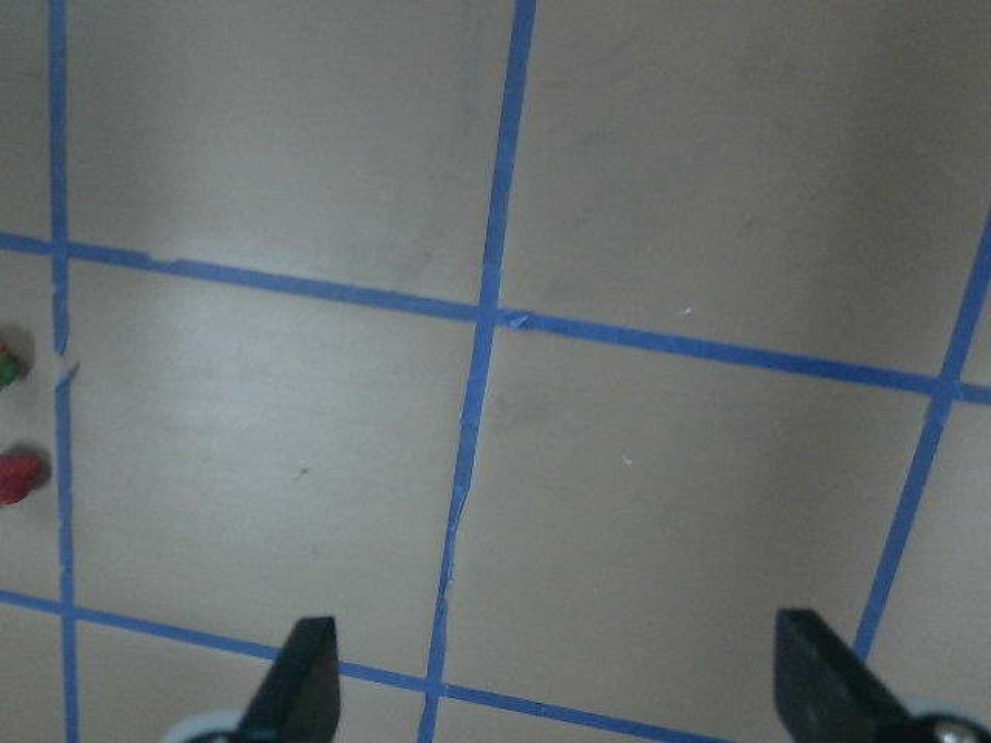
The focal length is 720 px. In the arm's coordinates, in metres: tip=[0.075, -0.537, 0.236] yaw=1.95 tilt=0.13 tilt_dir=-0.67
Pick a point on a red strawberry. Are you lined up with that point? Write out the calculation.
Red strawberry: pixel (22, 471)
Spot straight below the gripper: (573, 406)
Error right in the image ≈ -0.326 m
Error up in the image ≈ -0.038 m
Image right, in the arm's axes = (cos(yaw), sin(yaw)) = (cos(1.95), sin(1.95)) = (-0.370, 0.929)
Image up, in the arm's axes = (-sin(yaw), cos(yaw)) = (-0.929, -0.370)
Move = error right × image right + error up × image up = -0.326 × (-0.370, 0.929) + (-0.038) × (-0.929, -0.370) = (0.156, -0.289) m
Target = tip + move = (0.075, -0.537) + (0.156, -0.289) = (0.231, -0.826) m
Length of the move = √(0.156² + (-0.289)²) = 0.328 m
Lined up (within 0.02 m)? 0.328 ≥ 0.02, so no
